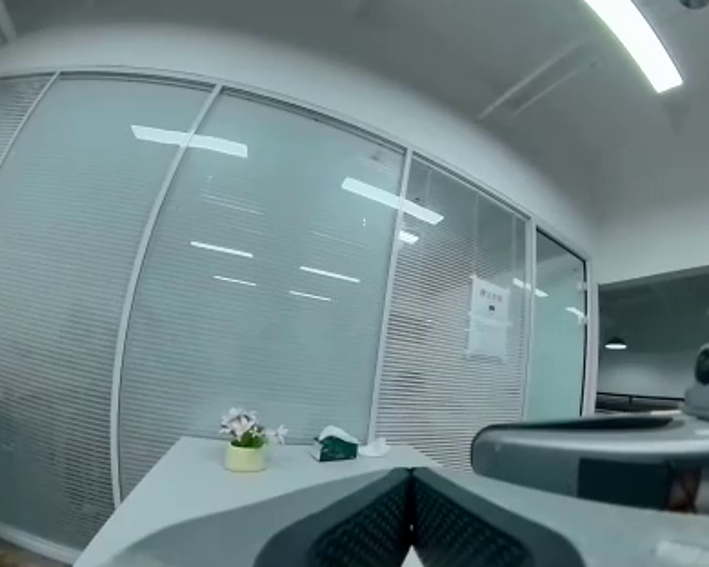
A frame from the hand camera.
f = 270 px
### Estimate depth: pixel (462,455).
Roughly 118.1cm.

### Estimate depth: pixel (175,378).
Roughly 91.7cm.

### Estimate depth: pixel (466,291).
Roughly 138.4cm.

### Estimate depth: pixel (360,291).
Roughly 121.0cm.

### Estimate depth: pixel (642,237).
Roughly 151.2cm.

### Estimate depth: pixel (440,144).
Roughly 152.8cm.

